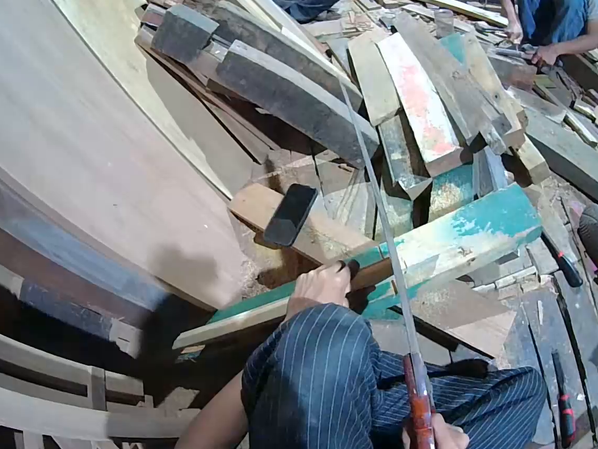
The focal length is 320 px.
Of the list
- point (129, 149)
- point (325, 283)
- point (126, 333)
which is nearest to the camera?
point (325, 283)

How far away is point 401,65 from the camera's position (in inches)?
37.04

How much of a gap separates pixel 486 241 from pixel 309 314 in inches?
13.34

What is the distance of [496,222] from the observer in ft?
1.562

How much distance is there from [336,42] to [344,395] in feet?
4.804

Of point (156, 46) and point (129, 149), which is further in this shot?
point (156, 46)

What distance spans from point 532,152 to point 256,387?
32.03 inches

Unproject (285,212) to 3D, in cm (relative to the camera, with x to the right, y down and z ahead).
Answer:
(-3.2, -2.8, 76.8)

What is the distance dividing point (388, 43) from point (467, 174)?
2.476 feet

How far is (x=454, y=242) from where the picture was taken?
19.72 inches

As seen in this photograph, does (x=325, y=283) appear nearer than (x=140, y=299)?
Yes

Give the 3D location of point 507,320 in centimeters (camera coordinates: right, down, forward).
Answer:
(39.0, 18.6, 49.7)

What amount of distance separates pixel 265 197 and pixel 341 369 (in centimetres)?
60.9

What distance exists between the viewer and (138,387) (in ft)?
1.955

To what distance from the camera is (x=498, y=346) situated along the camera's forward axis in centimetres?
48.8

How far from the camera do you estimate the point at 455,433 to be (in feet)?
0.897

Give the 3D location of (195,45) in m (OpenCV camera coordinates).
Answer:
(-0.252, -0.419, 0.652)

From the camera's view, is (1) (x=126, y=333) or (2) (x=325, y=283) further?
(1) (x=126, y=333)

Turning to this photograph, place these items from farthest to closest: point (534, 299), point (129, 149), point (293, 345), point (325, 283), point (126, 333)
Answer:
point (126, 333) → point (534, 299) → point (129, 149) → point (325, 283) → point (293, 345)

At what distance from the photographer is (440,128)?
2.194 ft

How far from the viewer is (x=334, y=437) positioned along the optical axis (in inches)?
11.82

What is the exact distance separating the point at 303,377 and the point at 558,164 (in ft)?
3.210

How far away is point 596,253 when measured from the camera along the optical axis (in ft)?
1.943
